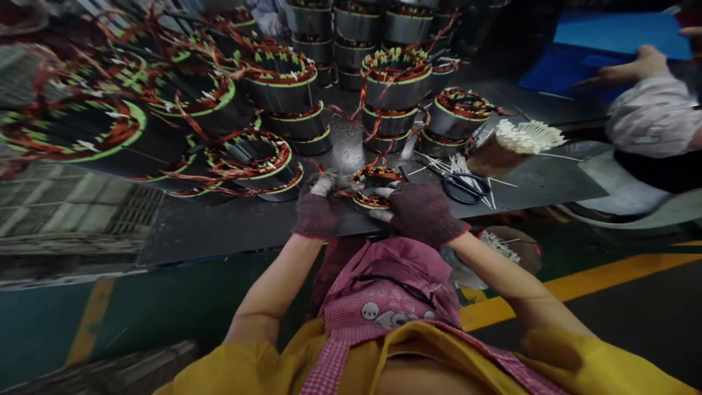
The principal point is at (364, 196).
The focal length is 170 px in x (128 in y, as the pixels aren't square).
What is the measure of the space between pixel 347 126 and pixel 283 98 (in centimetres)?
25.0

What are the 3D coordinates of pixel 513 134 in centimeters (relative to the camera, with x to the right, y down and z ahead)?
(26.6, -14.6, 30.7)

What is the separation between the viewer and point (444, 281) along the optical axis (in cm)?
47.4

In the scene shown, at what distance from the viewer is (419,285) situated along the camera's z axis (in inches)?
16.48

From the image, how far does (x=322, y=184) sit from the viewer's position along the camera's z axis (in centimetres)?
26.6

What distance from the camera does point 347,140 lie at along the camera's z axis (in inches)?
18.90

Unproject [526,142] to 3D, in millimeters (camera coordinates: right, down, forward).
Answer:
(283, -124, 301)

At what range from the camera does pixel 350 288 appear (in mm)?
429

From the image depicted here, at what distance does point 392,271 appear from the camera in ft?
1.512

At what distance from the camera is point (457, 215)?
37.2cm

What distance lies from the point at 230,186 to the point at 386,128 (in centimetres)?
34.4

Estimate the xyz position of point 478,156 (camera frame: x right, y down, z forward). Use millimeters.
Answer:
(262, -122, 396)

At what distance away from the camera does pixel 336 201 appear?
29.0 cm

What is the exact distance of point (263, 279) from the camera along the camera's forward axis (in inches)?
10.28

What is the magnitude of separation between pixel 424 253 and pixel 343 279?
0.245 m
